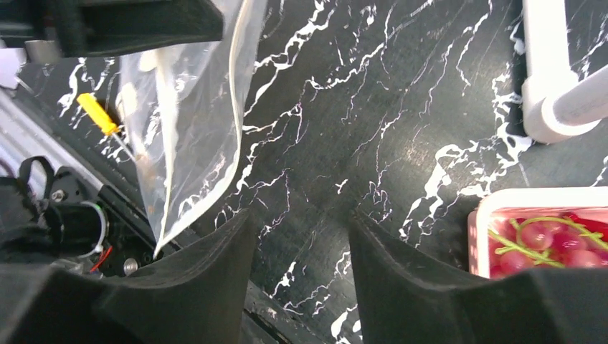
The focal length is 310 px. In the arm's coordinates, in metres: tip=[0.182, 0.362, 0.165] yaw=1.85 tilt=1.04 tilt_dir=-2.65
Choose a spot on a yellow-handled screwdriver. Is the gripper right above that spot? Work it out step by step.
Yellow-handled screwdriver: pixel (85, 99)
Spot straight below the gripper: (353, 215)
Offset right in the image ≈ -0.322 m
Offset up in the image ≈ 0.142 m
Image right, in the arm's axes = (cos(yaw), sin(yaw)) = (cos(1.85), sin(1.85)) = (-0.276, 0.961)
Image up, in the arm's axes = (-sin(yaw), cos(yaw)) = (-0.961, -0.276)
Move = offset right * image right + offset up * image up = -0.322 * (-0.276, 0.961) + 0.142 * (-0.961, -0.276) = (-0.048, -0.349) m
New position = tip + move = (0.182, 0.362) + (-0.048, -0.349) = (0.134, 0.013) m
Length of the move = sqrt((-0.048)^2 + (-0.349)^2) = 0.352 m
Lined up (within 0.02 m)? 0.352 >= 0.02, so no
